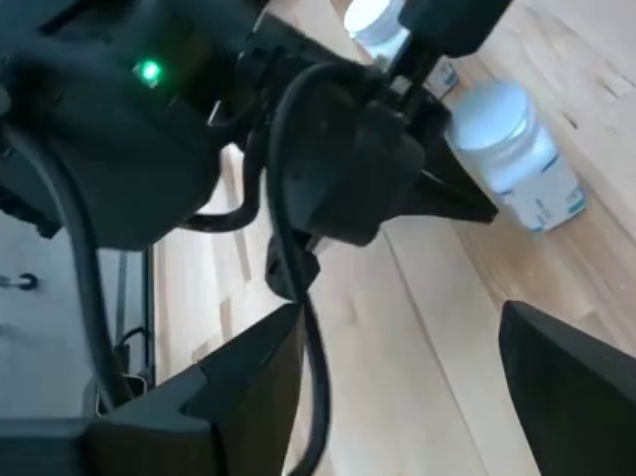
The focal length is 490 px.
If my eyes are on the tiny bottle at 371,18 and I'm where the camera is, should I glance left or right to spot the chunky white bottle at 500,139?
right
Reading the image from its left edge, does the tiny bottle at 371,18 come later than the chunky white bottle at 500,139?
no
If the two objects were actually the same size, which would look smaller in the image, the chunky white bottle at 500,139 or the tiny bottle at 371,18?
the tiny bottle
